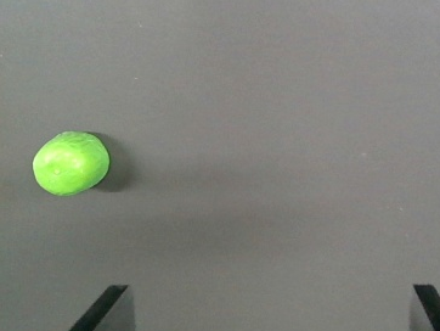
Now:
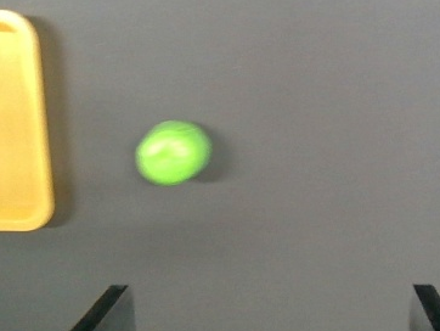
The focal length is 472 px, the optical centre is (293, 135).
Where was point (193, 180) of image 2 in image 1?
[95, 190]
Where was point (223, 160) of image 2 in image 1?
[126, 169]
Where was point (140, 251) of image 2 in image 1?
[47, 259]
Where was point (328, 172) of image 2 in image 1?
[229, 183]
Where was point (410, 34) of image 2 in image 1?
[306, 46]
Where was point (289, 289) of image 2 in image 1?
[196, 299]
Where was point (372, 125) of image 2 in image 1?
[271, 137]
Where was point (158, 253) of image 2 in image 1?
[65, 262]
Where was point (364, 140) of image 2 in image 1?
[263, 152]
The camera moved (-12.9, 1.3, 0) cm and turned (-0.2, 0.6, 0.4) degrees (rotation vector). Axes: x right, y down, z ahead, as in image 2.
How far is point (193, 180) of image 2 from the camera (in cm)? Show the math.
Match in image 1: (95, 190)
Lens distortion: small
With the camera's turn undone = (95, 190) rotated by (0.2, -0.6, -0.4) degrees = (90, 190)
Disparity in x = 90 − 193 = -103 px
Pixels from centre = 90 − 293 = -203 px
Depth = (focal length × move right − pixels from centre × move ahead) ÷ disparity = (472 × (-12.9) − (-203) × 0) ÷ (-103) = (-6088.8 − 0) ÷ (-103) = -6088.8 ÷ (-103) = 59.1 cm
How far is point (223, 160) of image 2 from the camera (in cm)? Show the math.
Match in image 1: (126, 169)
Lens distortion: small
With the camera's turn undone = (126, 169) rotated by (0.2, -0.6, -0.4) degrees = (121, 169)
Disparity in x = 121 − 223 = -102 px
Pixels from centre = 121 − 293 = -172 px
Depth = (focal length × move right − pixels from centre × move ahead) ÷ disparity = (472 × (-12.9) − (-172) × 0) ÷ (-102) = (-6088.8 − 0) ÷ (-102) = -6088.8 ÷ (-102) = 59.7 cm
